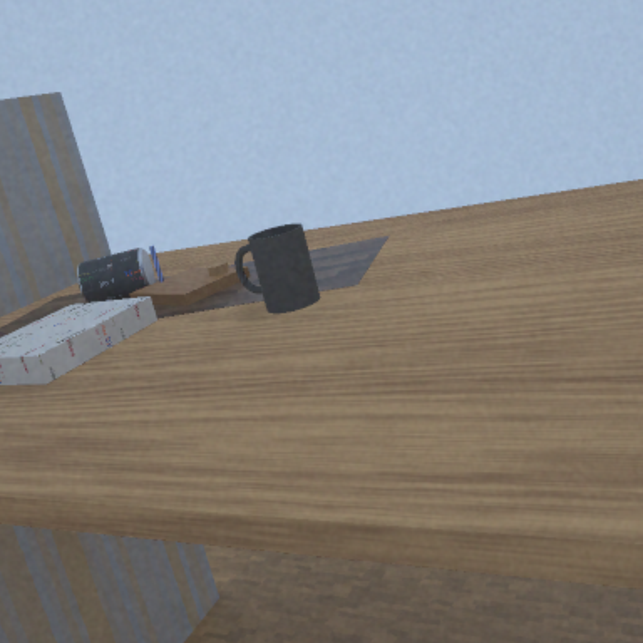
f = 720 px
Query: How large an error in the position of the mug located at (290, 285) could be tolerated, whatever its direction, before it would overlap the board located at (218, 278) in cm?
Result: Approx. 13.7 cm
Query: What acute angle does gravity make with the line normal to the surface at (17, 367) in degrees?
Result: Approx. 90°
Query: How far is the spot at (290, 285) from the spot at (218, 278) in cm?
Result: Approx. 24.2 cm
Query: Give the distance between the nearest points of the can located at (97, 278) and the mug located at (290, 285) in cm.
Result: Approx. 29.9 cm
